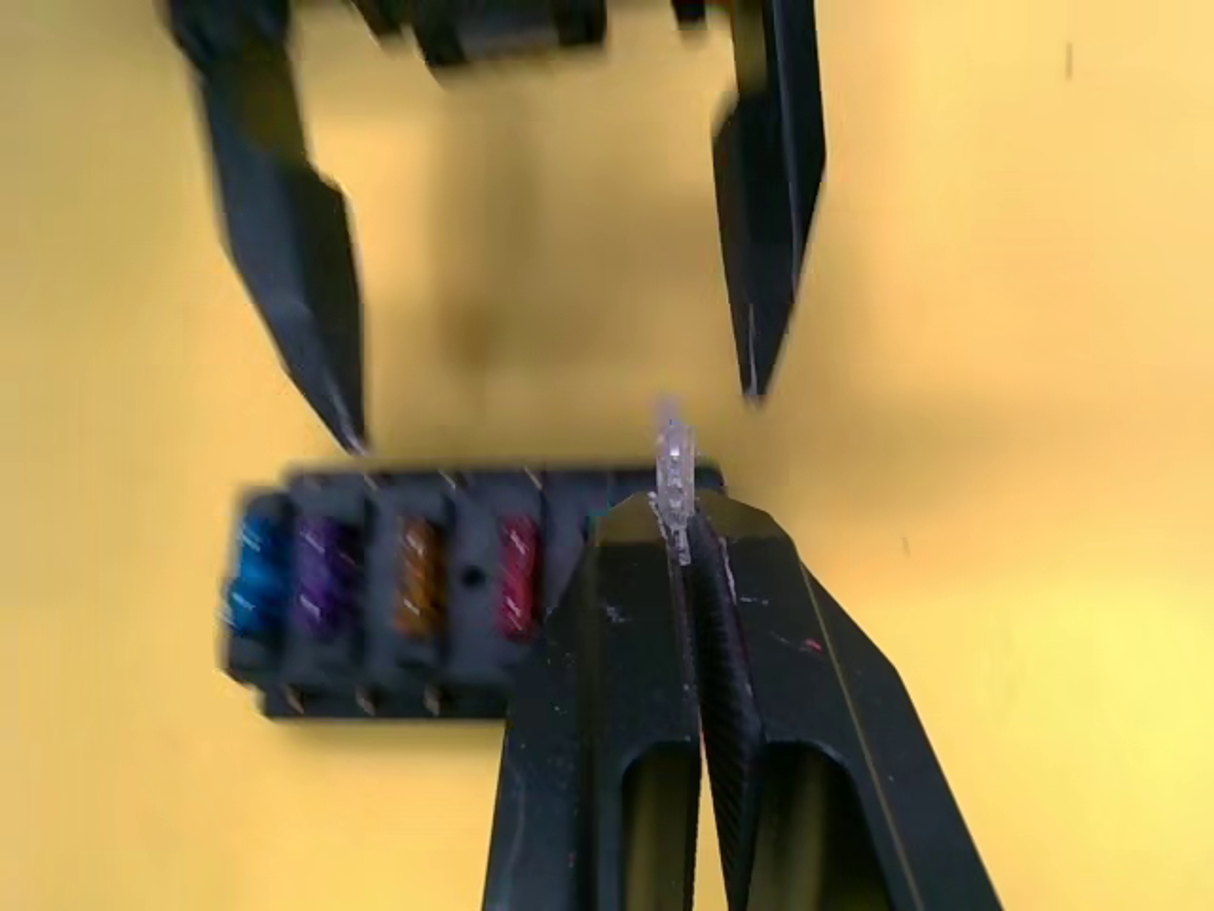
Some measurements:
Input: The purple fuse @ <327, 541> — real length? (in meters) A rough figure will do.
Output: 0.02 meters
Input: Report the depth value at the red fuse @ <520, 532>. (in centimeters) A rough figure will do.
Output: 14 centimeters
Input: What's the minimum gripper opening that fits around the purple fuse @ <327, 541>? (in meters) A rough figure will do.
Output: 0.01 meters
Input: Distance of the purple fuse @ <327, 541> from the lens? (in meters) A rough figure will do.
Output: 0.14 meters
